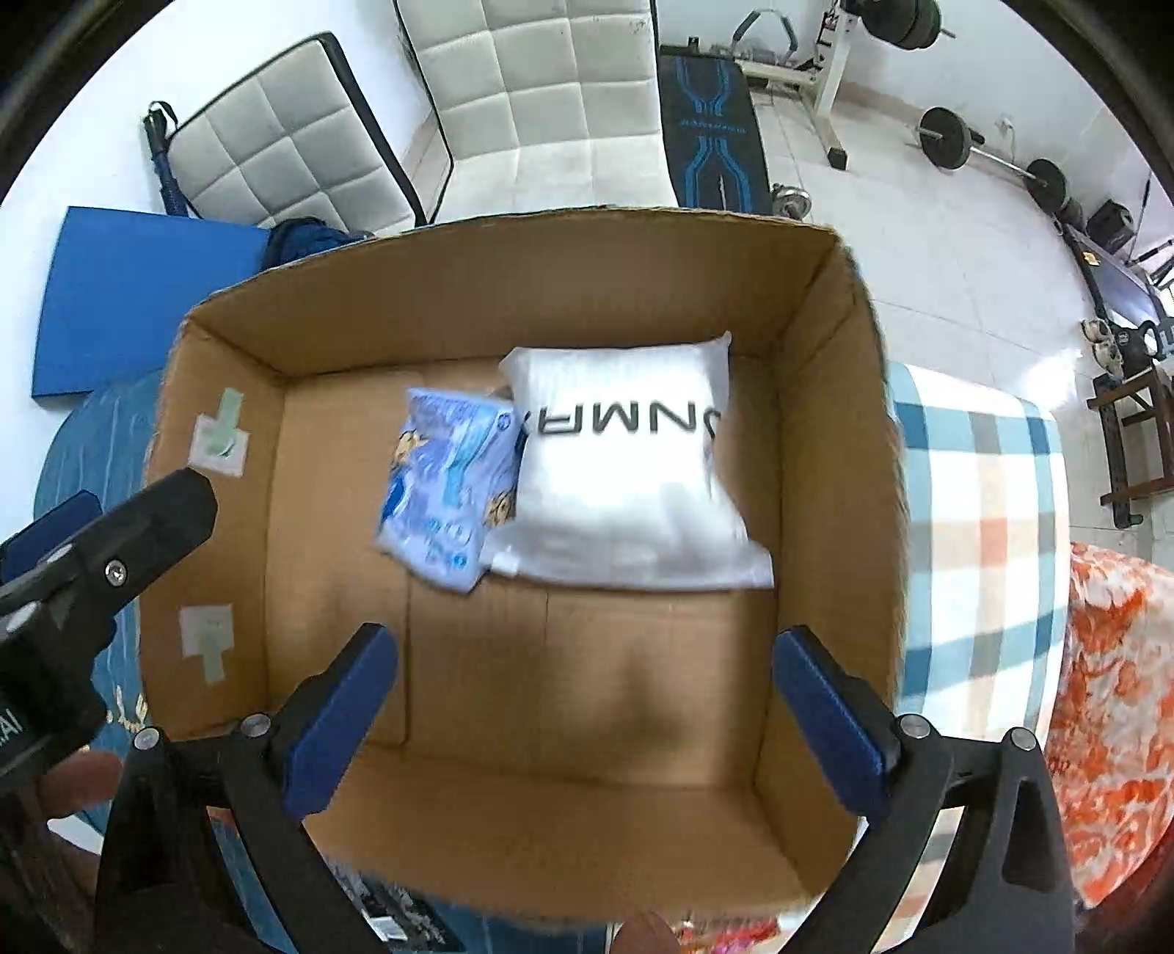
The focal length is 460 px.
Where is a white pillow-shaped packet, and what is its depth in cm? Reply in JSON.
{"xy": [621, 498], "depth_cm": 17.8}
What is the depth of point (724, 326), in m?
0.21
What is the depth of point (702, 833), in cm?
16.6
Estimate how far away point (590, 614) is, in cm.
23.0
